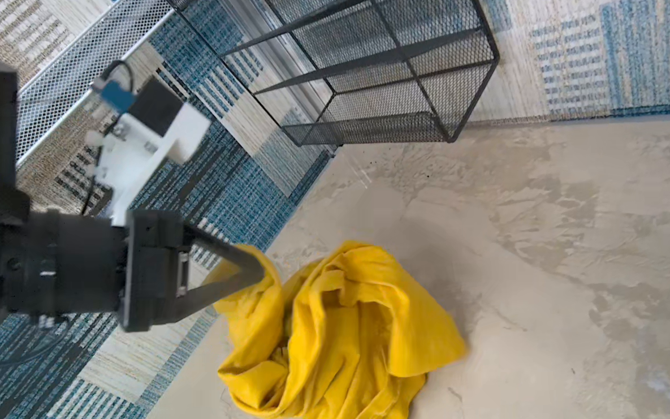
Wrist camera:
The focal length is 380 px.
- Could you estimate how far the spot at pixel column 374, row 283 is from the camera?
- ~30.9 cm.
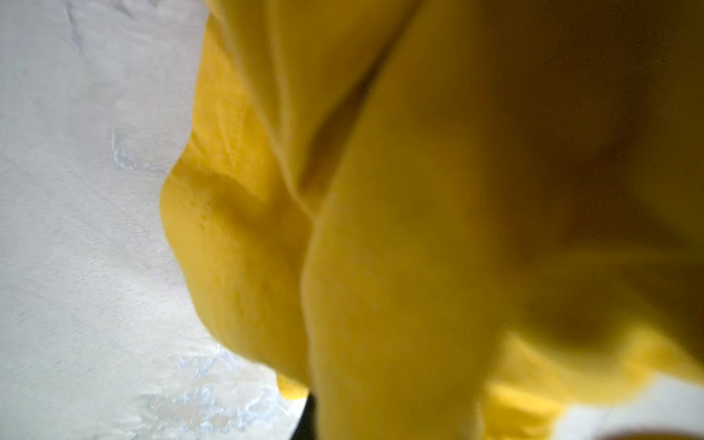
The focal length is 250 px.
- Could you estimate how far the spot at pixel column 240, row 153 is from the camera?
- ~10.8 cm.
